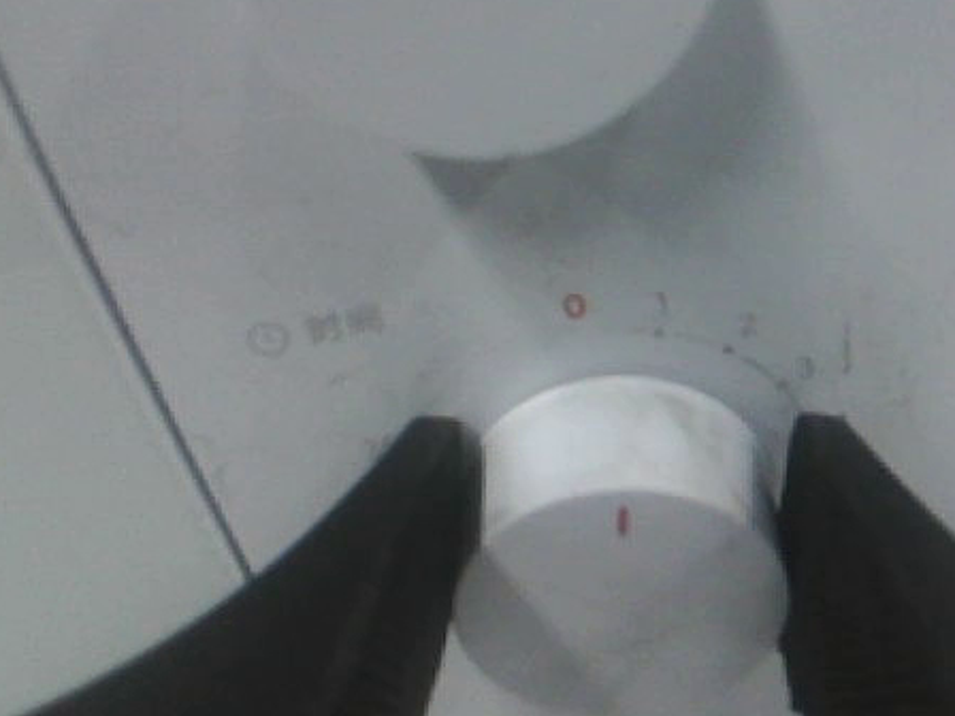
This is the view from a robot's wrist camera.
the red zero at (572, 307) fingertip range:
2.5 cm
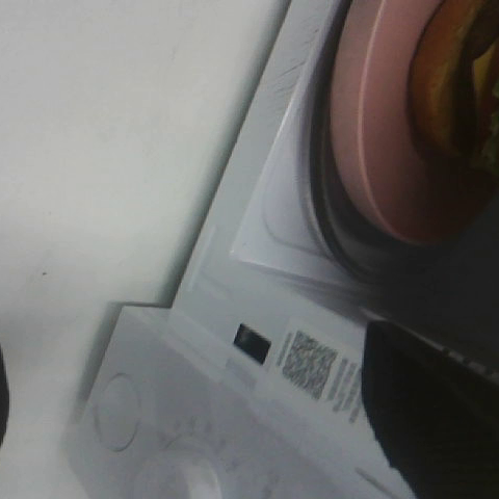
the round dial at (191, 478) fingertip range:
11.3 cm
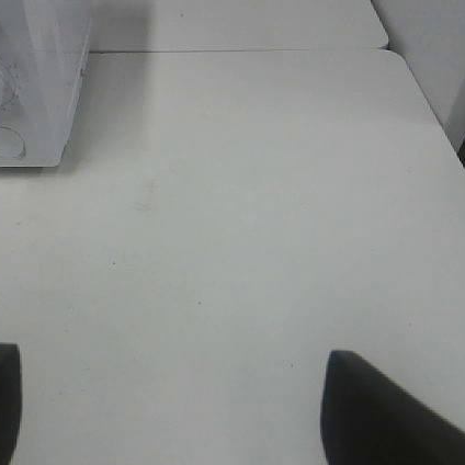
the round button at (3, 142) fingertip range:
42.2 cm
